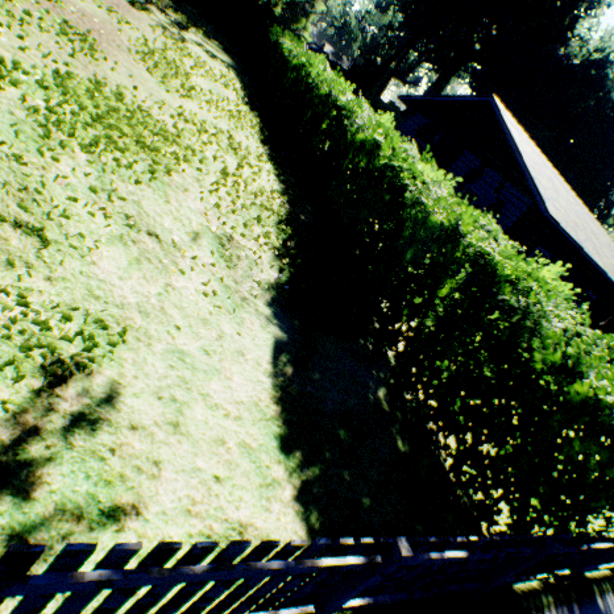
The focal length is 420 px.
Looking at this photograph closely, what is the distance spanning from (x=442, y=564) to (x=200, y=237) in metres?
4.88

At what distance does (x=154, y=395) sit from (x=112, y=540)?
53.8 inches

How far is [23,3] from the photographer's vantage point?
23.5 feet

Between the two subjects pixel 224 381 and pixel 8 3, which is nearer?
pixel 224 381

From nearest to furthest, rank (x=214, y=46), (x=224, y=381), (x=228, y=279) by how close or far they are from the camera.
(x=224, y=381)
(x=228, y=279)
(x=214, y=46)

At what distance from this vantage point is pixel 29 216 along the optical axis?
4577 millimetres

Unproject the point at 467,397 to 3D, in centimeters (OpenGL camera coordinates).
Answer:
(213, -117, -543)

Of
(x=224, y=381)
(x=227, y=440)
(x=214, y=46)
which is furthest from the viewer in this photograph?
(x=214, y=46)

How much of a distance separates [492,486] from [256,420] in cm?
280

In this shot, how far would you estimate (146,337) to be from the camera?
491 centimetres

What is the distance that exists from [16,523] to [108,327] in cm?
197

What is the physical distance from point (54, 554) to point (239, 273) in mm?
4153

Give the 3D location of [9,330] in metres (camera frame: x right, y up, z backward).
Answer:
(-2.55, -0.18, -4.00)

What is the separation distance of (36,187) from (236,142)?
516cm

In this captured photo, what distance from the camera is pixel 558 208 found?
46.5 feet

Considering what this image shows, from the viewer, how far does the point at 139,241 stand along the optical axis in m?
5.36

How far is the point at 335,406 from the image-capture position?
613cm

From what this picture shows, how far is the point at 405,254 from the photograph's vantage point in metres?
7.19

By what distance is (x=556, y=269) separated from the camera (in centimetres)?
641

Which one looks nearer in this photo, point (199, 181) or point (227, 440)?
point (227, 440)

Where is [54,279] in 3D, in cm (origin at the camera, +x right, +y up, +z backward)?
(-250, 30, -454)

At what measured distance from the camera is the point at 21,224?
14.8 feet

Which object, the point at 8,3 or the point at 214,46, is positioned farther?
the point at 214,46
